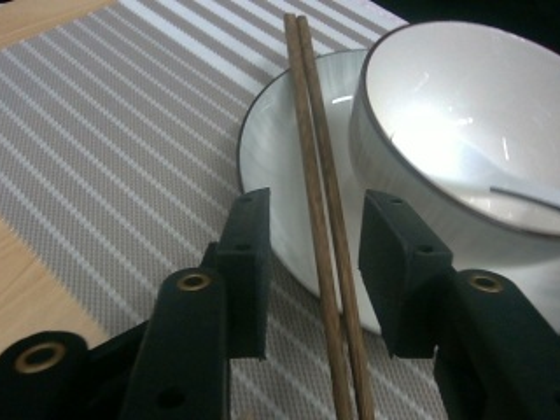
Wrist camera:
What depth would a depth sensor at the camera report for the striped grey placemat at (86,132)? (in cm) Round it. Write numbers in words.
twenty-one centimetres
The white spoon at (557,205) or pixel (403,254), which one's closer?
pixel (403,254)
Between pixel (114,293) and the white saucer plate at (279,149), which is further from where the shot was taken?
the white saucer plate at (279,149)
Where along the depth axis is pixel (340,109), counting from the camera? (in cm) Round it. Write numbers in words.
twenty-three centimetres
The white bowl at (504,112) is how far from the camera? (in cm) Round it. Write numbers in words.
eighteen centimetres
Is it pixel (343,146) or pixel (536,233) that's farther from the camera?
pixel (343,146)
